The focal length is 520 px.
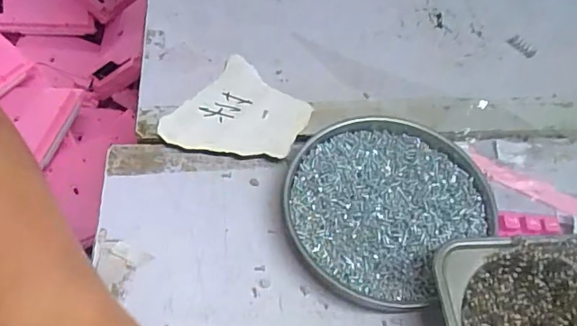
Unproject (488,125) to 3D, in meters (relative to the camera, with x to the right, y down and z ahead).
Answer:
(0.154, -0.029, 0.409)

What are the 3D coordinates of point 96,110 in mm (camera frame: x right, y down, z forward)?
(-310, -85, 838)

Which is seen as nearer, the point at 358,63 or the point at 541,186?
the point at 541,186

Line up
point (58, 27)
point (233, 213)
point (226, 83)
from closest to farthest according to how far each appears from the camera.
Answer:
point (233, 213)
point (226, 83)
point (58, 27)

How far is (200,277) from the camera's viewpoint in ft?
1.092

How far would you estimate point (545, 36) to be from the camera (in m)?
0.471

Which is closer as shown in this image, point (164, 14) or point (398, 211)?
point (398, 211)

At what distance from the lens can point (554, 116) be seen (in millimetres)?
421

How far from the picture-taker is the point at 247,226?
0.354m

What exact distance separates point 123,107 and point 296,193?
0.564 metres

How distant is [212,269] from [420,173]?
6.32 inches

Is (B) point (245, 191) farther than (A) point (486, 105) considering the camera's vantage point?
No

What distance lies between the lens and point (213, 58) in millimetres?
429

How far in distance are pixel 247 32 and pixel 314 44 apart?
6.0cm

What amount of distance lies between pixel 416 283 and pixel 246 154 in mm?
144

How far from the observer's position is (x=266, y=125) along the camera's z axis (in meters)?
0.385

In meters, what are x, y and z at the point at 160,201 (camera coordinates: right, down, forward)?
(-0.089, 0.027, 0.360)

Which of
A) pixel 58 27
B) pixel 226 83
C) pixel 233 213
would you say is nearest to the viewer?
pixel 233 213

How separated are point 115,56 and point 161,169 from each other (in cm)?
51.9

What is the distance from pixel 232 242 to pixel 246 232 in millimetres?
12

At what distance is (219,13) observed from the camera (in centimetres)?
46.7

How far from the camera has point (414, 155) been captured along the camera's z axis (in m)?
0.381

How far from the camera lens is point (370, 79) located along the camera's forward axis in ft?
1.397
